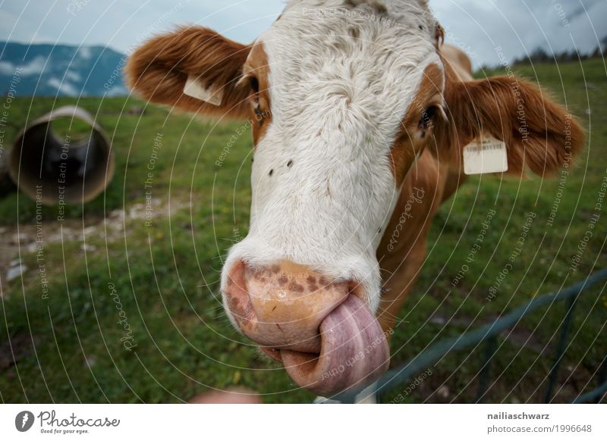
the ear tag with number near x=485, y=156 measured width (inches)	2.2
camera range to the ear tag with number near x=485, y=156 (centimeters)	64.3
